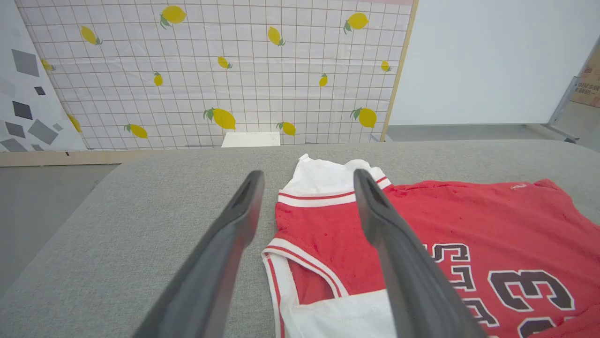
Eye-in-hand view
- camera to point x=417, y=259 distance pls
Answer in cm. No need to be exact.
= 6
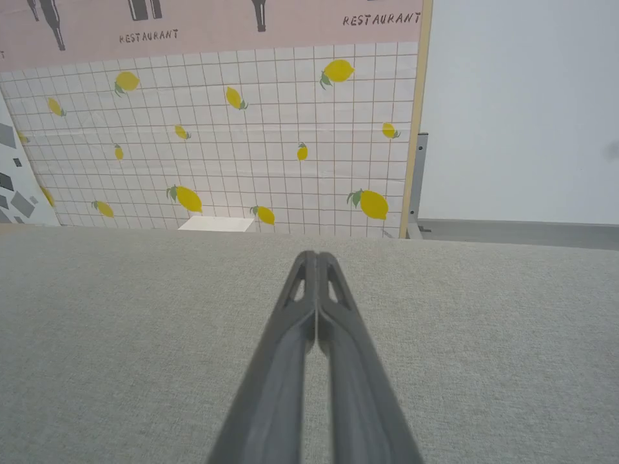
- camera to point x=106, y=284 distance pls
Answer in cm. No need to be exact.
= 36
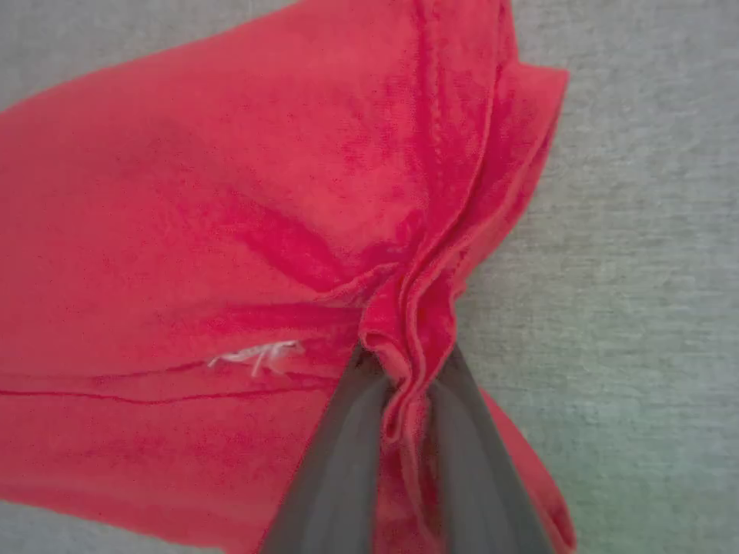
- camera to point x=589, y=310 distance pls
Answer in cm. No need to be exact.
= 8
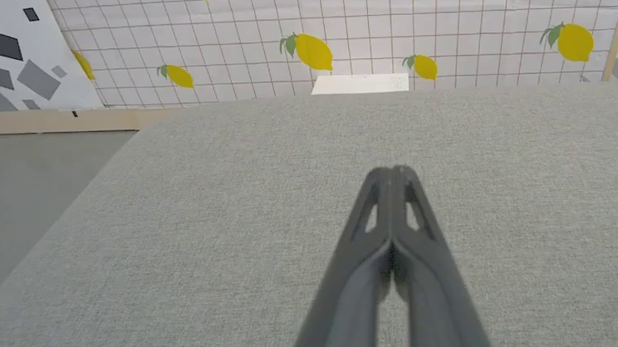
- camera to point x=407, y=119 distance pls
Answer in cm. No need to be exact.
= 38
